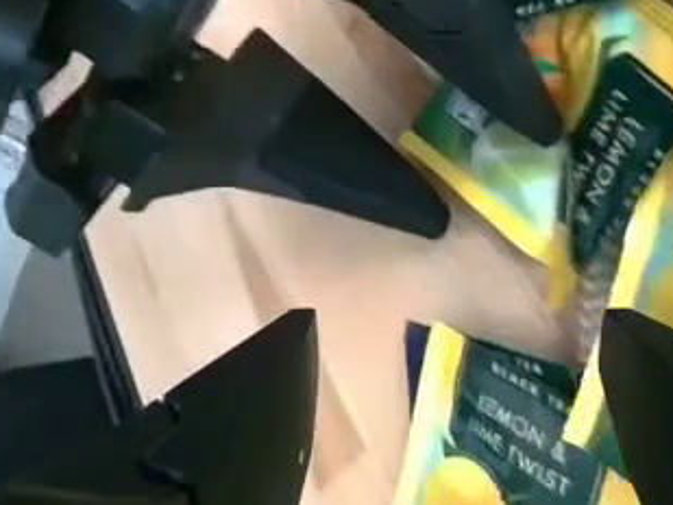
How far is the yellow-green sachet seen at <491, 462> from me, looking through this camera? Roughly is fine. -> 17 cm
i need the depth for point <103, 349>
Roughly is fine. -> 38 cm
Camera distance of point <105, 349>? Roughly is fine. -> 38 cm
